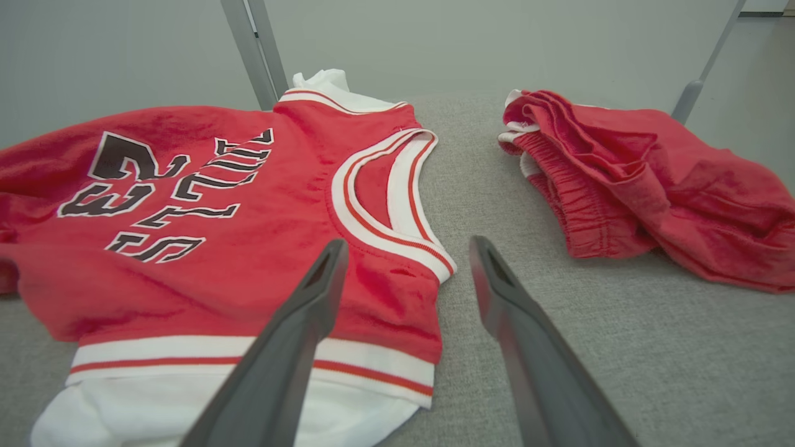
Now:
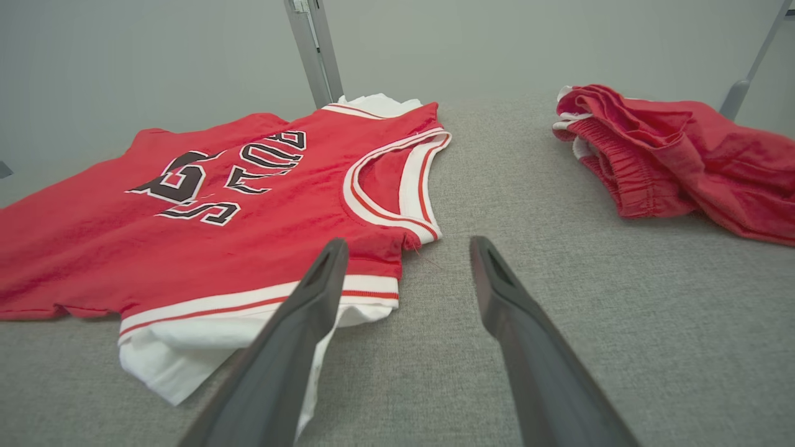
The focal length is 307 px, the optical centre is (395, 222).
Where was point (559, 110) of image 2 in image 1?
[506, 118]
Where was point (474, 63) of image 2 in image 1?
[429, 55]
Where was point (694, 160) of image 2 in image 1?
[657, 198]
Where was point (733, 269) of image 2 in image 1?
[696, 324]
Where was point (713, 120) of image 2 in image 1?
[678, 137]
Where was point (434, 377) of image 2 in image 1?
out of view
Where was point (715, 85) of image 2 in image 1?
[668, 86]
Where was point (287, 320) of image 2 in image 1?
on the gripper
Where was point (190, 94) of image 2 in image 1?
[109, 82]
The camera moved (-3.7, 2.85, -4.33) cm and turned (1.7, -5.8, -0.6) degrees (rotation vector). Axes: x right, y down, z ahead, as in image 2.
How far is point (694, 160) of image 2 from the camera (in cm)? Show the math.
In image 1: (657, 198)
Lens distortion: too large to triangulate
Depth by eye ≈ 16.1 cm
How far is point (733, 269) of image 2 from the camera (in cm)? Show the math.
In image 1: (696, 324)
Lens distortion: too large to triangulate
Depth by eye ≈ 17.1 cm
